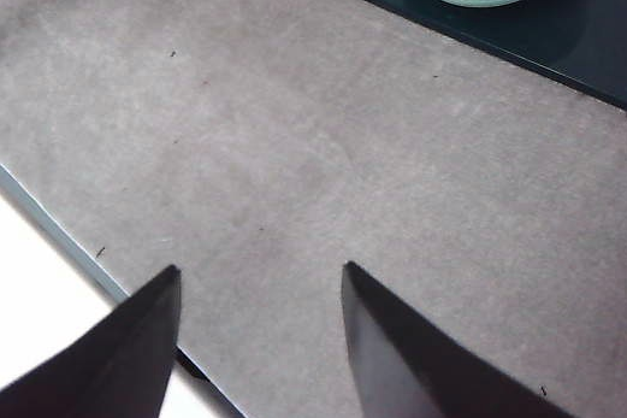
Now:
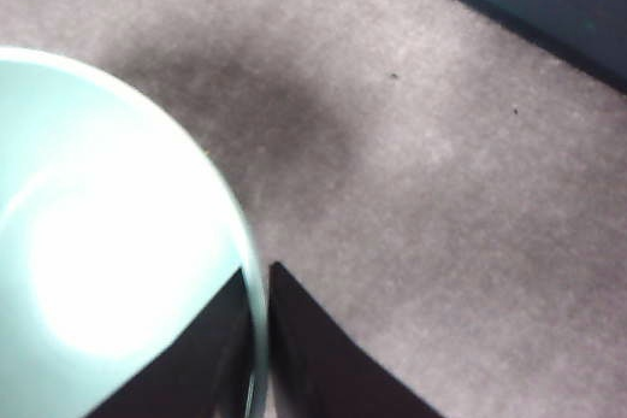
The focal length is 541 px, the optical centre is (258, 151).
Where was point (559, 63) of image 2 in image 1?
[513, 66]
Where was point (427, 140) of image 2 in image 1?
[451, 102]
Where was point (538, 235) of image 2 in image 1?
[507, 140]
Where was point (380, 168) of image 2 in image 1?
[428, 115]
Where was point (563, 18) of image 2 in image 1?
[512, 45]
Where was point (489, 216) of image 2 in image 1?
[482, 133]
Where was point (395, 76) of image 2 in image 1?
[435, 76]
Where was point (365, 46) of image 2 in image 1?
[421, 65]
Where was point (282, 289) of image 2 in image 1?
on the gripper
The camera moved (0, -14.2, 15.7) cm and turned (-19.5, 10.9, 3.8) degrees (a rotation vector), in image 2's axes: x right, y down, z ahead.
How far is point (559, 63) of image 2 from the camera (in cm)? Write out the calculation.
Same point in image 1: (513, 66)
Lens distortion: small
With the camera's turn undone = (513, 66) rotated by (19.5, -10.9, -3.8) degrees = (406, -143)
Shift in y = -143 - 63 = -206 px
Pixels from centre = -143 - 151 = -294 px
Depth = (focal length * move down - pixels from centre * move ahead) / shift = (541 * (-14.2) - (-294) * 15.7) / (-206) = (-7682.2 - (-4615.8)) / (-206) = -3066.4 / (-206) = 14.9 cm
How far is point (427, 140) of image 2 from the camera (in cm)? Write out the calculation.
Same point in image 1: (451, 102)
Lens distortion: small
With the camera's turn undone = (451, 102) rotated by (19.5, -10.9, -3.8) degrees = (343, -101)
Shift in y = -101 - 140 = -241 px
Pixels from centre = -101 - 151 = -252 px
Depth = (focal length * move down - pixels from centre * move ahead) / shift = (541 * (-14.2) - (-252) * 15.7) / (-241) = (-7682.2 - (-3956.4)) / (-241) = -3725.8 / (-241) = 15.5 cm
